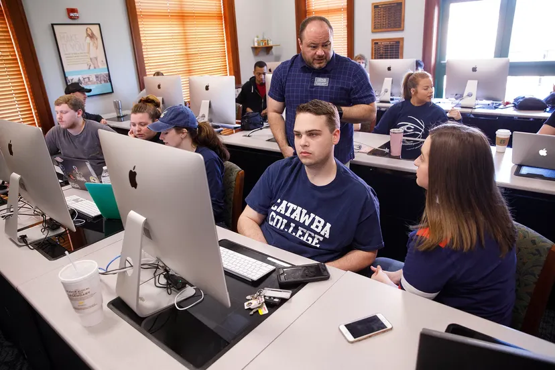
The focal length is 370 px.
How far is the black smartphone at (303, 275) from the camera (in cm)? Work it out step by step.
Edges: (277, 277), (328, 270)
Actual size across the view ~ 17.1 cm
Size in the image = sqrt((328 - 277)**2 + (277 - 270)**2) = 51 px
Depth = focal length * actual size / size in the image = 370 * 17.1 / 51 = 124.1 cm
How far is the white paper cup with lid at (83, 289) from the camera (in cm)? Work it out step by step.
Edges: (73, 262), (100, 322)
Actual size across the view ~ 18.4 cm
Size in the image = sqrt((100 - 73)**2 + (322 - 262)**2) = 66 px
Depth = focal length * actual size / size in the image = 370 * 18.4 / 66 = 103.2 cm
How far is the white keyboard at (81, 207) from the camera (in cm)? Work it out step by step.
Edges: (65, 200), (101, 213)
Actual size across the view ~ 19.4 cm
Size in the image = sqrt((101 - 65)**2 + (213 - 200)**2) = 38 px
Depth = focal length * actual size / size in the image = 370 * 19.4 / 38 = 188.9 cm
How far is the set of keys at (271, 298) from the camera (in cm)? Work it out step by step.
Edges: (249, 313), (291, 291)
Actual size across the view ~ 14.4 cm
Size in the image = sqrt((291 - 249)**2 + (313 - 291)**2) = 47 px
Depth = focal length * actual size / size in the image = 370 * 14.4 / 47 = 113.4 cm
